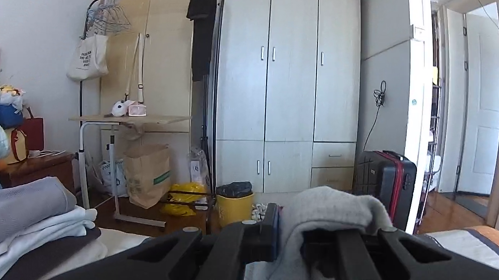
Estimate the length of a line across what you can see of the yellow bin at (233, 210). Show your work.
Real size: about 19.8 cm
Opposite edges: (218, 211), (251, 209)
Size in pixels = sqrt((251 - 218)^2 + (211 - 209)^2) = 33 px
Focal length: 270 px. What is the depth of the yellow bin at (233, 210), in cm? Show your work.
Distance from the camera = focal length * real size / size in pixels = 270 * 19.8 / 33 = 162.0 cm
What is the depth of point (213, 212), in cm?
166.0
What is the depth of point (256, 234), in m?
0.10
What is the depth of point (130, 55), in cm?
168.7
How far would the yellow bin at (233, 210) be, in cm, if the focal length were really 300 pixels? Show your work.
Distance from the camera = focal length * real size / size in pixels = 300 * 19.8 / 33 = 180.0 cm
